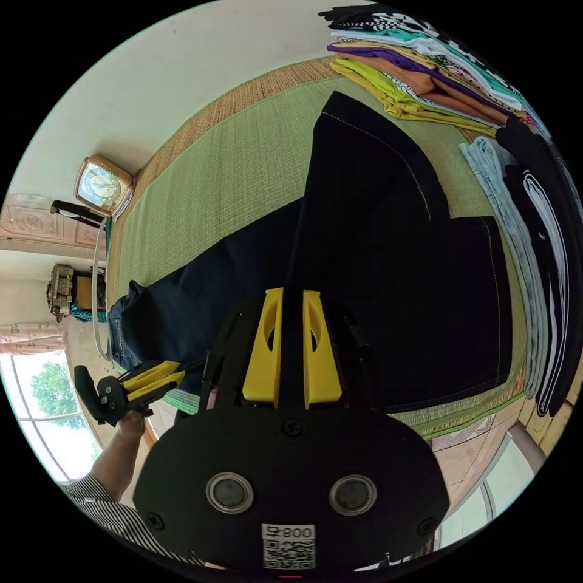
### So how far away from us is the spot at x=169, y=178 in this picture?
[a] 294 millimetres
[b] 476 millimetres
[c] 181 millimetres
[b]

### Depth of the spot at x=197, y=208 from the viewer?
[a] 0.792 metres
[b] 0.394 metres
[b]

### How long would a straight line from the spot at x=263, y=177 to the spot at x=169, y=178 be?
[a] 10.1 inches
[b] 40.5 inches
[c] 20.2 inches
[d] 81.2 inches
[c]

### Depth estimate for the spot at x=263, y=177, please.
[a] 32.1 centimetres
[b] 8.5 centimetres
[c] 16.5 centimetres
[a]

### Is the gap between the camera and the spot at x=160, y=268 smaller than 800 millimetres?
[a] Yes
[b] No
[a]

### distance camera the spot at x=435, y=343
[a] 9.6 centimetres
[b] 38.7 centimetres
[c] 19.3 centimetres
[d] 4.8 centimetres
[c]

